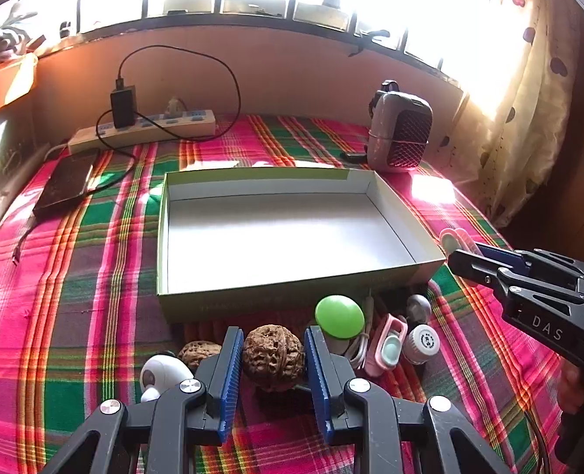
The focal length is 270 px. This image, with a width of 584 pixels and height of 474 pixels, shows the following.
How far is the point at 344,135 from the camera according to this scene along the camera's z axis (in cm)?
51.7

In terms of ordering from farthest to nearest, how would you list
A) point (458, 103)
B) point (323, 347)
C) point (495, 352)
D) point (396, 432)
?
point (458, 103), point (495, 352), point (323, 347), point (396, 432)

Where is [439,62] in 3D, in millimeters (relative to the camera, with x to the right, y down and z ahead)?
(402, -481, 533)

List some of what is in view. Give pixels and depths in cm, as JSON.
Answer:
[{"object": "pink case", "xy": [387, 349], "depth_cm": 15.8}, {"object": "open box", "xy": [273, 236], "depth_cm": 24.8}, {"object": "white round cap", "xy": [421, 342], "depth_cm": 17.2}, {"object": "power strip", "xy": [142, 132], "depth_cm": 35.6}, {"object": "walnut", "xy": [273, 356], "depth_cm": 9.7}, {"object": "green-capped bottle", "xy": [339, 317], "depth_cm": 16.3}]

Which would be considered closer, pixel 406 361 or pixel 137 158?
pixel 406 361

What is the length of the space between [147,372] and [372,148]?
1.303 ft

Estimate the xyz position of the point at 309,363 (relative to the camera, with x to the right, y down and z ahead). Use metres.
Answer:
(0.007, 0.049, 0.096)

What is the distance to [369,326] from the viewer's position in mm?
184

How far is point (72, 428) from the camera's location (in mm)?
92

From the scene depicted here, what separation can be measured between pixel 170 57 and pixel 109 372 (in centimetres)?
51.6

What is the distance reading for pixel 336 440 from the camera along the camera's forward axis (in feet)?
0.193

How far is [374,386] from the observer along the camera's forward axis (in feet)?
0.238

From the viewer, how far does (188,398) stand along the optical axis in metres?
0.064

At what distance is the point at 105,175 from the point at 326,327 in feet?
1.070

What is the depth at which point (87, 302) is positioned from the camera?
161mm

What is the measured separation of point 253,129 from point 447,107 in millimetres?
579

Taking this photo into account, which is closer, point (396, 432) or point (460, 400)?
point (396, 432)

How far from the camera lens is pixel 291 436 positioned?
127 millimetres
